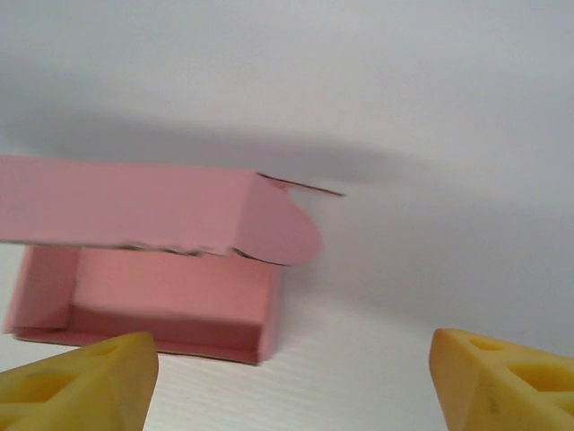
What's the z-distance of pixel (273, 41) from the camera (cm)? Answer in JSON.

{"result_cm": 30.0}

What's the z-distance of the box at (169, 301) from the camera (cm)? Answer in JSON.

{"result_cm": 23.5}

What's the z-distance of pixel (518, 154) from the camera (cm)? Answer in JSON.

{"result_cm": 25.6}

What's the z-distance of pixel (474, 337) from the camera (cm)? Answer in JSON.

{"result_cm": 8.5}

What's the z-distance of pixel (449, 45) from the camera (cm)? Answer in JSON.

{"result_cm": 29.0}

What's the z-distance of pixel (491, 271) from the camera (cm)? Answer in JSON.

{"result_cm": 23.1}

